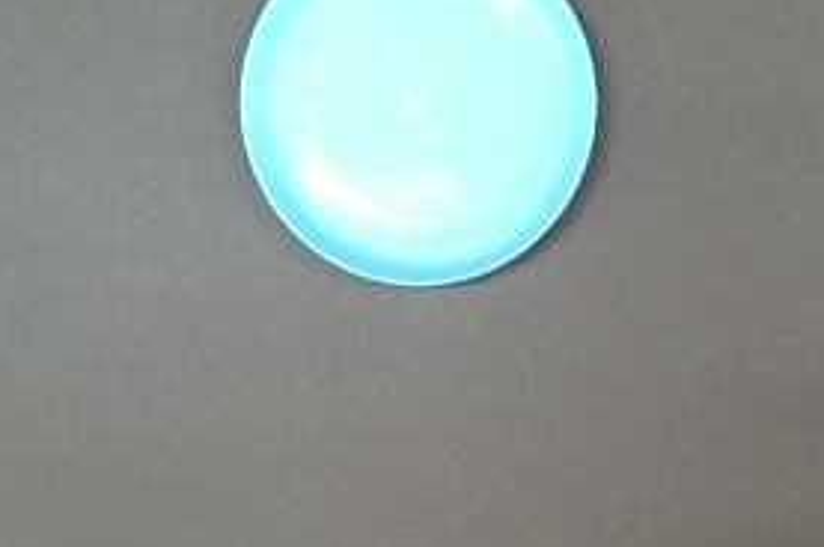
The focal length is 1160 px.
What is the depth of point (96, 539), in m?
0.650
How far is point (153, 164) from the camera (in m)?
0.621
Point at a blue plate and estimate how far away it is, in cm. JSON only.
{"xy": [420, 69], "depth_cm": 60.5}
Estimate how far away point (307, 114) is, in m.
0.608
